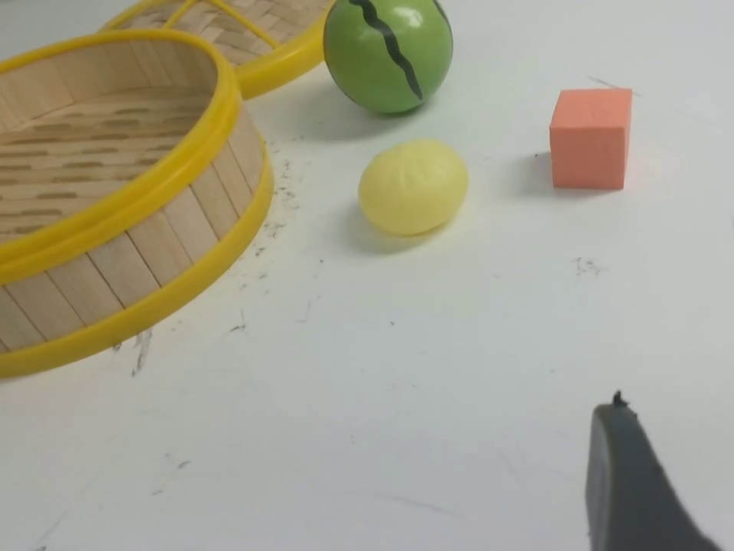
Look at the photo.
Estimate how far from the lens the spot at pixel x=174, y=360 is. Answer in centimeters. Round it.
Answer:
about 32 centimeters
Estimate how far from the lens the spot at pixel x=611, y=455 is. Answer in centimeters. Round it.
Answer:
about 9 centimeters
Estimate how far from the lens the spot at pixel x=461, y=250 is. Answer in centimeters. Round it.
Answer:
about 32 centimeters
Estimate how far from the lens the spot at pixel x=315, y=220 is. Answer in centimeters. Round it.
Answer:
about 37 centimeters
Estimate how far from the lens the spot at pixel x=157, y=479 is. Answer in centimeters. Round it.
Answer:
about 27 centimeters
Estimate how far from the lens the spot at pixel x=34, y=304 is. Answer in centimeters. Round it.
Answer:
about 31 centimeters
